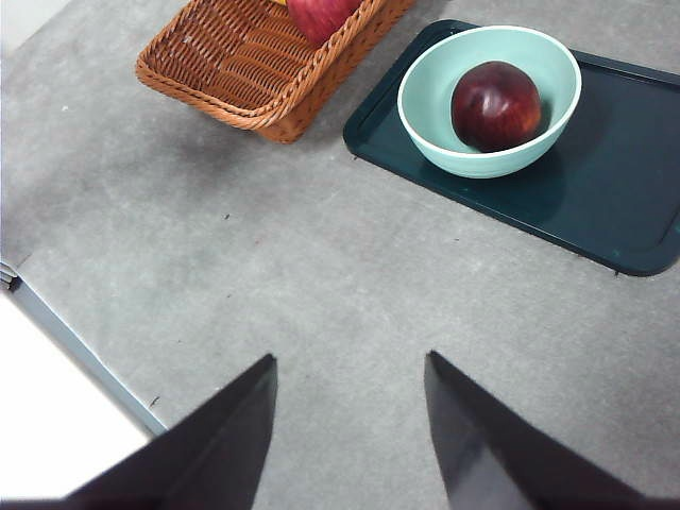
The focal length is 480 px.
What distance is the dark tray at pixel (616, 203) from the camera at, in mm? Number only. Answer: 323
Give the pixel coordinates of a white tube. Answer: white tube not visible
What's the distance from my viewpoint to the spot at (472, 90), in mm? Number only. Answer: 328
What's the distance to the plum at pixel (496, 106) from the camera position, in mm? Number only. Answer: 320
